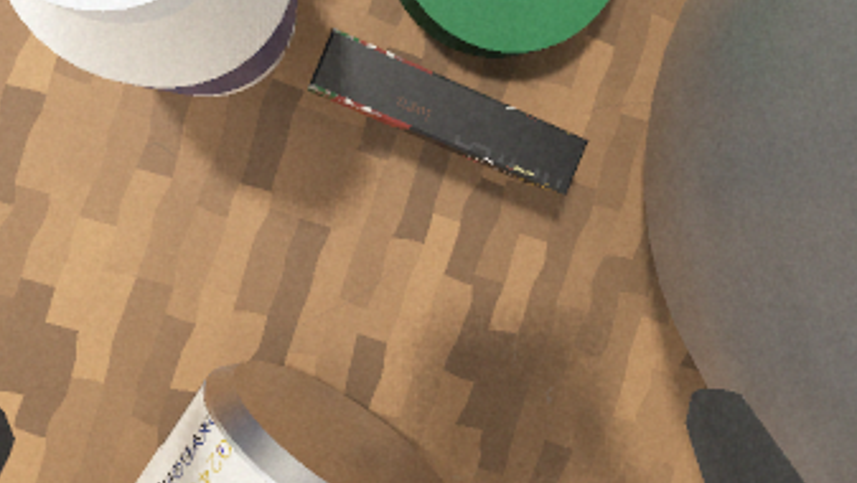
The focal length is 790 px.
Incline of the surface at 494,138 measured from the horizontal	0 deg
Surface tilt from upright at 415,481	0 deg
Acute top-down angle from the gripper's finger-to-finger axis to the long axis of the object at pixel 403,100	24 deg
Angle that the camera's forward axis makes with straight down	13 deg
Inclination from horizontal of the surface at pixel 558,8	0 deg
